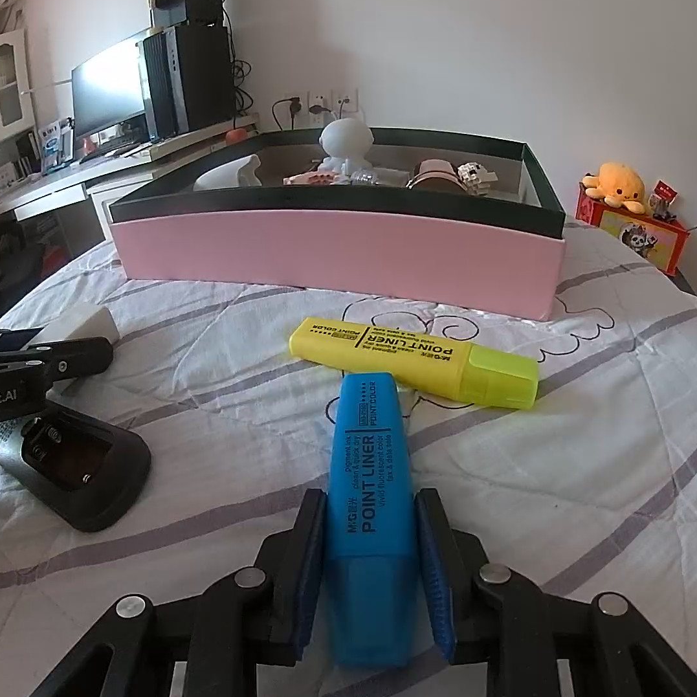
- compared to the monitor, is the blue highlighter @ (370, 521) farther from or closer to the camera?
- Closer
- Toward the red box @ (658, 241), does the blue highlighter @ (370, 521) need to move up or down in the image?
- Up
- depth check: moving the blue highlighter @ (370, 521) to the red box @ (658, 241), does it go closer to the camera or farther from it?
- Farther
- Left or right: which way does the monitor travel to reach the red box @ (658, 241) in this shot?
- Right
- Tell me whether the red box @ (658, 241) has to head closer to the camera or farther from the camera to reach the yellow highlighter @ (464, 372).
- Closer
